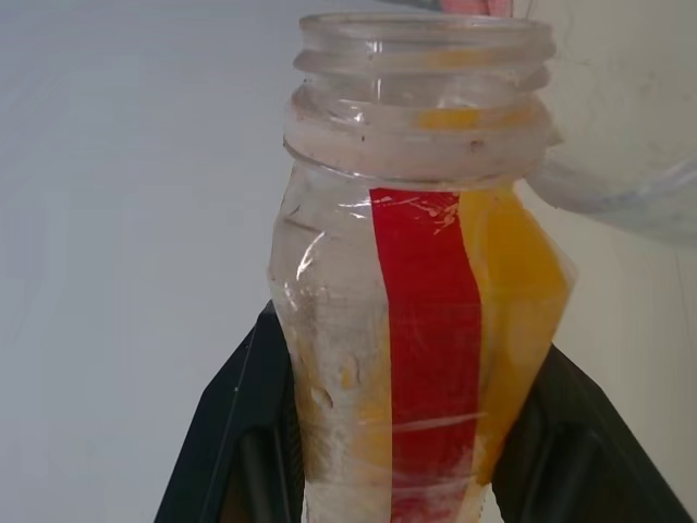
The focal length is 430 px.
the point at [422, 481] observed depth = 7 cm.
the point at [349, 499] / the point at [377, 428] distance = 2 cm.
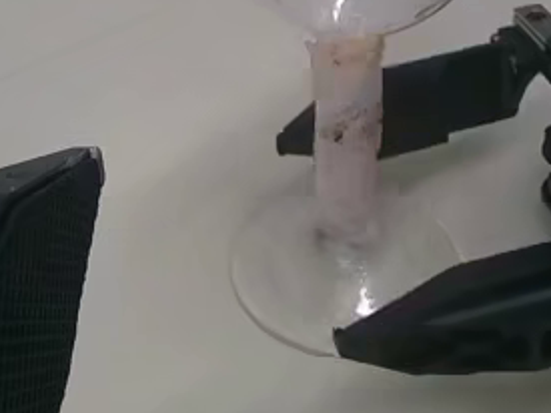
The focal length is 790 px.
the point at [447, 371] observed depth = 17 cm.
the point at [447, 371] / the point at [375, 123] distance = 6 cm.
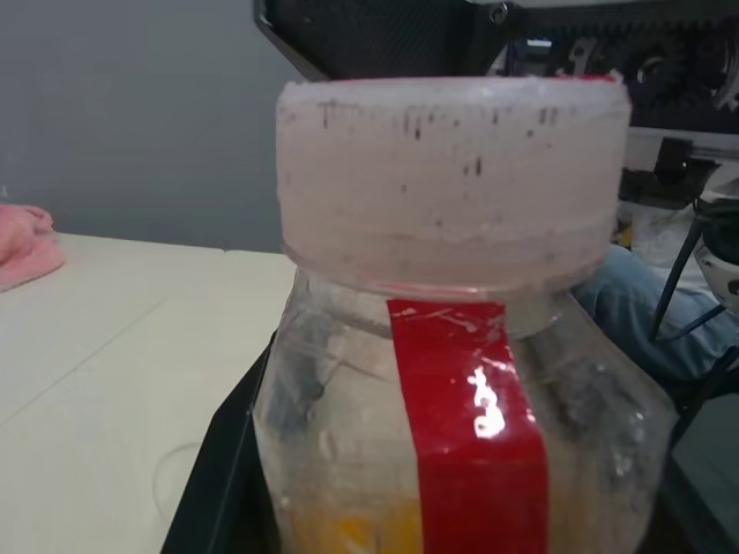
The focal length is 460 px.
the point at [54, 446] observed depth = 27 cm.
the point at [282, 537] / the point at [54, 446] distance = 28 cm.
